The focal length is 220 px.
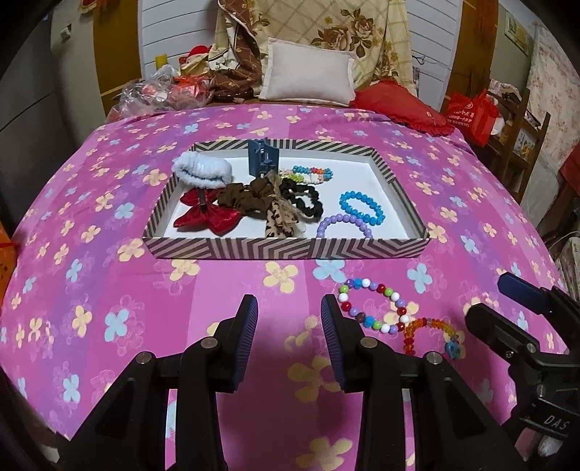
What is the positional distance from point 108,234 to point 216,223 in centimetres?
18.2

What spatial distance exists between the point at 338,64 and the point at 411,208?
36.01 inches

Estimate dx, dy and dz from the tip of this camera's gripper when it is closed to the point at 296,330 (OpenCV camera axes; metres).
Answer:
(0.006, 0.044, 0.062)

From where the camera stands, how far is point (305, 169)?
348 millimetres

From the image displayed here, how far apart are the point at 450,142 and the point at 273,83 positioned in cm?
72.9

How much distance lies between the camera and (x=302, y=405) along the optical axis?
148 mm

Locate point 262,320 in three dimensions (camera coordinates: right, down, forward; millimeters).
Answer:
(-25, 71, 197)

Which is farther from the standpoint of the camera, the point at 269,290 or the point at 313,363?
the point at 269,290

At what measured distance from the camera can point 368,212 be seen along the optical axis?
0.30 metres

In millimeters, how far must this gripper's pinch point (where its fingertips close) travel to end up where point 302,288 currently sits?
92

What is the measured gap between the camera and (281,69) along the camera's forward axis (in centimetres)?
74.0

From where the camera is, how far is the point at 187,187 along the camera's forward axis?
0.31 m

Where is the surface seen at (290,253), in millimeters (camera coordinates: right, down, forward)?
(0, 11, 229)

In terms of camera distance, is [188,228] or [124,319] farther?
[188,228]

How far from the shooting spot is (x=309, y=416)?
0.14 m

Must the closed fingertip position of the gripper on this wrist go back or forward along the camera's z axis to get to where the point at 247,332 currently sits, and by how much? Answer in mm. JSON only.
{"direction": "back", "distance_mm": 37}

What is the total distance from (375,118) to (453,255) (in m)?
0.53

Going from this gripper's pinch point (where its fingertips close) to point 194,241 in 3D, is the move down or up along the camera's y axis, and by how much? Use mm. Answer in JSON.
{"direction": "up", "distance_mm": 37}

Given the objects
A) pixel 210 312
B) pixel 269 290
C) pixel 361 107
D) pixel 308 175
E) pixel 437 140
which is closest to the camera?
pixel 210 312

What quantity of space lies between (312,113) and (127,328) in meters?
0.64

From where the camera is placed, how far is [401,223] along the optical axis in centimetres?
28.9

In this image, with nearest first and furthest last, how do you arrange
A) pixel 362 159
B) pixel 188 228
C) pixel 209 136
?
1. pixel 188 228
2. pixel 362 159
3. pixel 209 136

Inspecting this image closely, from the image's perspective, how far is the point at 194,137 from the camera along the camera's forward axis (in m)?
0.44

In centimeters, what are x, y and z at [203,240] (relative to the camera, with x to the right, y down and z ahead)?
(-8.5, -0.3, 20.5)

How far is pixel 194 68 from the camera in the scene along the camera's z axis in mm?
710

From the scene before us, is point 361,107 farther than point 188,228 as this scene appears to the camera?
Yes

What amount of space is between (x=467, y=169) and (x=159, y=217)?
0.74 m
